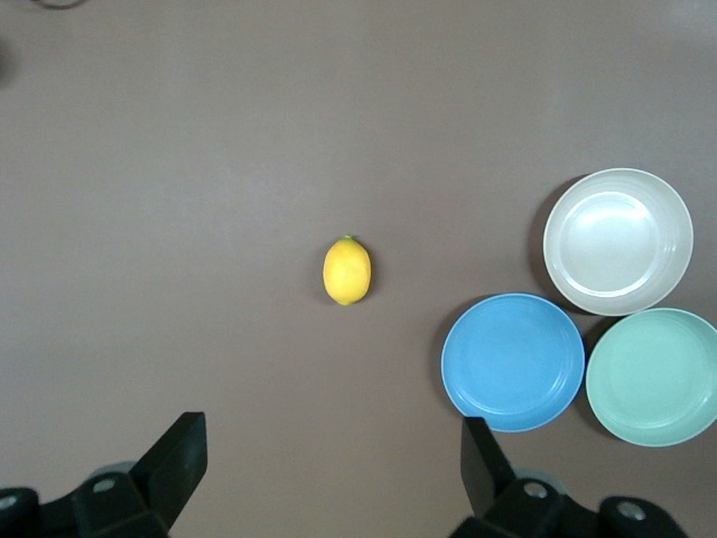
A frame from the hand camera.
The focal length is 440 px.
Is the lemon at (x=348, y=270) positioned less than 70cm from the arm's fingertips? Yes.
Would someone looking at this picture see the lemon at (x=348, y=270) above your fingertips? Yes.
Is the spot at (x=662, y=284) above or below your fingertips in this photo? Above.
